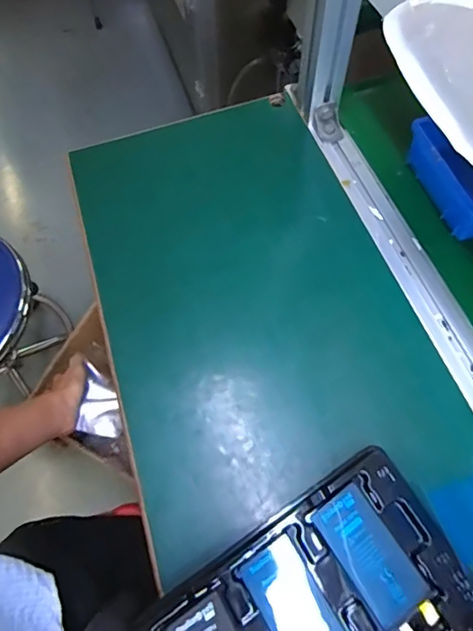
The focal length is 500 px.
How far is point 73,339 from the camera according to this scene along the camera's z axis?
0.880 metres

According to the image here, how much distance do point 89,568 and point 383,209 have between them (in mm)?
485

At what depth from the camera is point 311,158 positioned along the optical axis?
22.14 inches

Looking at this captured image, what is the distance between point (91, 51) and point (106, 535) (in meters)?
1.673

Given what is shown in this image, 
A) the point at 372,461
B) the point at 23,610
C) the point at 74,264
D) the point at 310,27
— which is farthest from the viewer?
the point at 74,264

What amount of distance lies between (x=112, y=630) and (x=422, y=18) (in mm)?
520

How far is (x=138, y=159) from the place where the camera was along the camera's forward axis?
577 millimetres

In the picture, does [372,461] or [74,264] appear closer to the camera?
[372,461]

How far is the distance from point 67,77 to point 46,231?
0.779m

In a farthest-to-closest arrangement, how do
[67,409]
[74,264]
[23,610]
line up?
[74,264] → [67,409] → [23,610]

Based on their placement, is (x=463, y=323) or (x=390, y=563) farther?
(x=463, y=323)

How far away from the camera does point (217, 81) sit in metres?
1.194

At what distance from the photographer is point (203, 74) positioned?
46.82 inches

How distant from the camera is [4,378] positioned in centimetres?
109.7

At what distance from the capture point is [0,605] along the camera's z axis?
0.360 meters

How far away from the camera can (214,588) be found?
0.399 metres

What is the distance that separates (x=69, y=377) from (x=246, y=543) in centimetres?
38.0

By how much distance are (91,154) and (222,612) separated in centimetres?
46.9

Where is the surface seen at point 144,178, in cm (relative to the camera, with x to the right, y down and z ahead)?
(-11.2, -17.0, 57.5)

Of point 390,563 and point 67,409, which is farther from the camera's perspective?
point 67,409

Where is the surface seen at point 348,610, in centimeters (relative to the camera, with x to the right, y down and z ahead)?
(7.6, 19.3, 39.4)

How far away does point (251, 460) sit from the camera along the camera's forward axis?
0.464 meters

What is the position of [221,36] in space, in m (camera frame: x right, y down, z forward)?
(-0.036, -0.666, 1.064)
